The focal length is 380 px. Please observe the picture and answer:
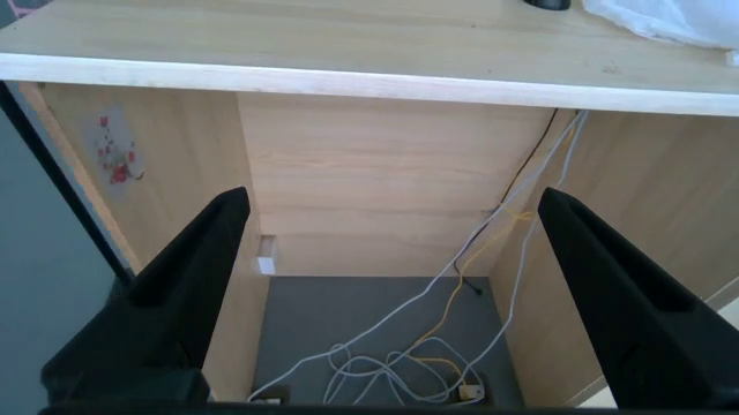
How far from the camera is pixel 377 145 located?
91.5cm

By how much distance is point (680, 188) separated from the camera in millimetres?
625

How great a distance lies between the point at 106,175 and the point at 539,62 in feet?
1.327

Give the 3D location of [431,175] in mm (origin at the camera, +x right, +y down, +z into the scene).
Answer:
(150, -98, 990)

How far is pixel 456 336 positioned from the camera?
46.52 inches

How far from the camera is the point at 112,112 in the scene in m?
0.380

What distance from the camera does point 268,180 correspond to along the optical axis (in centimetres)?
97.4

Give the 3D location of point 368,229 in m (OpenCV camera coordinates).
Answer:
(-0.011, 0.047, 1.129)

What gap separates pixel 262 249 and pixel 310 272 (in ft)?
0.742

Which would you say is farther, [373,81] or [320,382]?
[320,382]

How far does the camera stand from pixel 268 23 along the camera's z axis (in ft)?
1.025

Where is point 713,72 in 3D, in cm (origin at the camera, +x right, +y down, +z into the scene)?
(27.6, -11.6, 31.6)

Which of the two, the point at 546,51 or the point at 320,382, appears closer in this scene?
the point at 546,51

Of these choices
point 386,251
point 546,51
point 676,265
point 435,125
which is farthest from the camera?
point 386,251

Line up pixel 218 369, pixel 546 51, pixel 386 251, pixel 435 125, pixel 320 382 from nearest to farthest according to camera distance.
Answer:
pixel 546 51
pixel 218 369
pixel 435 125
pixel 320 382
pixel 386 251

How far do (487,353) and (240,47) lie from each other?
1125mm

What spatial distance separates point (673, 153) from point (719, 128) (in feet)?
0.244

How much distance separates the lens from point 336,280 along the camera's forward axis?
1268mm

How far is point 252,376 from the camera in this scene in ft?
3.435

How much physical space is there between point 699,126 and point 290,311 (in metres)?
1.054

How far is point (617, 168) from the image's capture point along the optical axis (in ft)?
2.488

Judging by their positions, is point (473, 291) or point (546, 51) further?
point (473, 291)

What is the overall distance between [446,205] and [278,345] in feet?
2.061
